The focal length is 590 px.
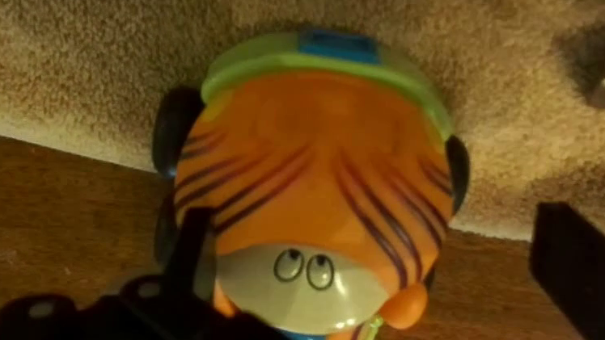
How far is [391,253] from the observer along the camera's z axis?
0.152 meters

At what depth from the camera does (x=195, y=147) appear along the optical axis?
0.159 metres

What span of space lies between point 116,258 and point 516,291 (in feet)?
0.534

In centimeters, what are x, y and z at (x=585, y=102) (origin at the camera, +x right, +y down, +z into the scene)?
(8.6, -2.1, 18.7)

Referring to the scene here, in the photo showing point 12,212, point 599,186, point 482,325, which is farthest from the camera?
point 482,325

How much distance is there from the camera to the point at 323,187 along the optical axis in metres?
0.147

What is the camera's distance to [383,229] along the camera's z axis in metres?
0.151

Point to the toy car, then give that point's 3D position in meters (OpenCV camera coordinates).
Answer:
(315, 172), at (0.003, 0.001, 0.148)

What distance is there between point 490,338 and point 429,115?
136mm

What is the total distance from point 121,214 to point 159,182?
0.077 feet

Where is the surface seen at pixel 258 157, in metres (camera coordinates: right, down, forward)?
(-0.011, -0.003, 0.150)

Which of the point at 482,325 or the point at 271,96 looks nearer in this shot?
the point at 271,96

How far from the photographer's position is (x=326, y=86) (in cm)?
15.6

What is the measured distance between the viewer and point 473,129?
0.194m

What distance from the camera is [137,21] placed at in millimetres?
175

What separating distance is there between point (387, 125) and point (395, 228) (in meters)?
0.026

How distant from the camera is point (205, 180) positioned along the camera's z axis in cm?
15.4

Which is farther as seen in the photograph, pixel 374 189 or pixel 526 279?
pixel 526 279
